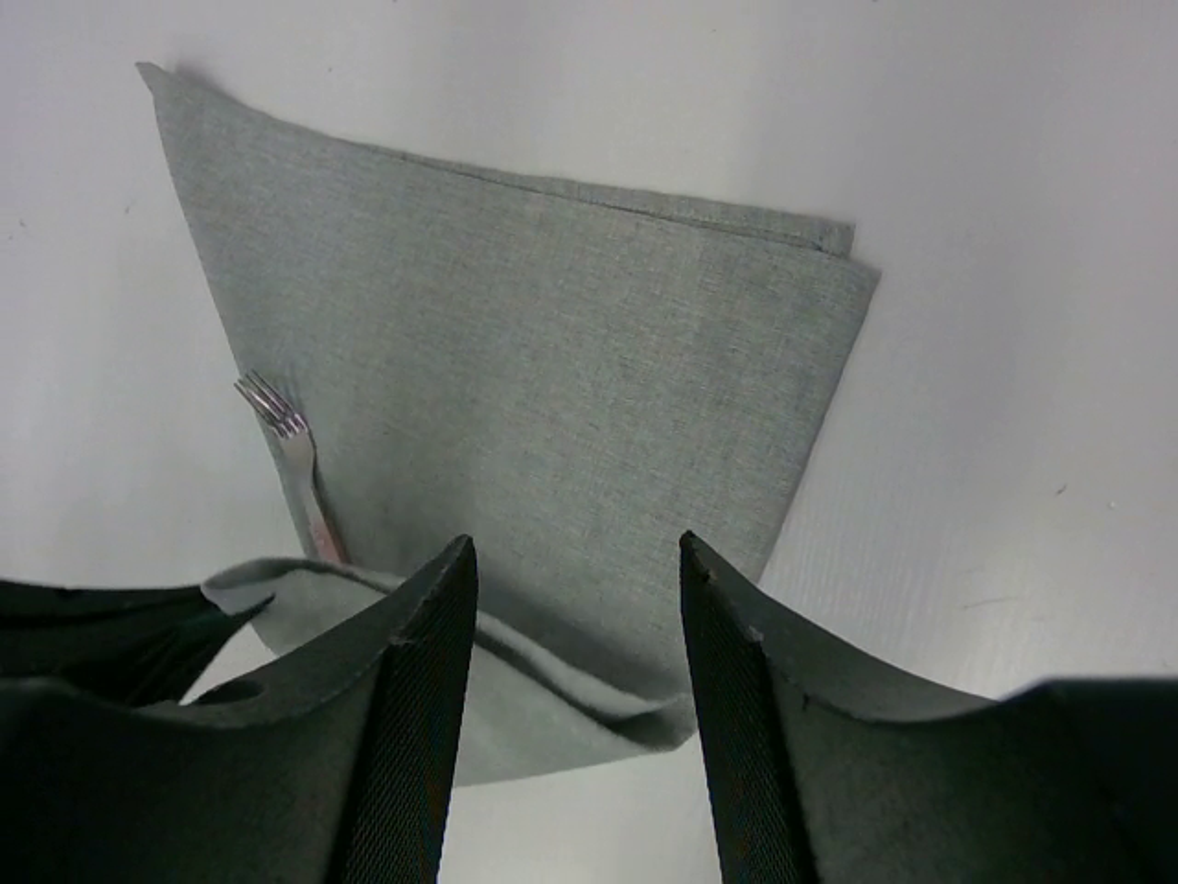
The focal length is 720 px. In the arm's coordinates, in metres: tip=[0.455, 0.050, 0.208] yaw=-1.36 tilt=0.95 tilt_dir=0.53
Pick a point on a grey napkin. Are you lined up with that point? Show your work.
Grey napkin: at (565, 372)
Going straight down, the gripper lands at: (751, 497)
Error right in the image ≈ -0.092 m
Error up in the image ≈ 0.062 m
Image right, in the arm's axes = (cos(yaw), sin(yaw)) = (cos(-1.36), sin(-1.36)) = (0.209, -0.978)
Image up, in the arm's axes = (-sin(yaw), cos(yaw)) = (0.978, 0.209)
Move = error right × image right + error up × image up = -0.092 × (0.209, -0.978) + 0.062 × (0.978, 0.209) = (0.041, 0.103) m
Target = tip + move = (0.455, 0.050) + (0.041, 0.103) = (0.496, 0.153) m
Distance to move = √(0.041² + 0.103²) = 0.111 m
Lined up (within 0.02 m)? 0.111 ≥ 0.02, so no
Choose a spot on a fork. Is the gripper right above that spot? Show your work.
Fork: at (280, 415)
Going straight down, the gripper lands at: (751, 497)
Error right in the image ≈ -0.273 m
Error up in the image ≈ 0.046 m
Image right, in the arm's axes = (cos(yaw), sin(yaw)) = (cos(-1.36), sin(-1.36)) = (0.209, -0.978)
Image up, in the arm's axes = (-sin(yaw), cos(yaw)) = (0.978, 0.209)
Move = error right × image right + error up × image up = -0.273 × (0.209, -0.978) + 0.046 × (0.978, 0.209) = (-0.012, 0.277) m
Target = tip + move = (0.455, 0.050) + (-0.012, 0.277) = (0.443, 0.327) m
Distance to move = √((-0.012)² + 0.277²) = 0.277 m
Lined up (within 0.02 m)? 0.277 ≥ 0.02, so no
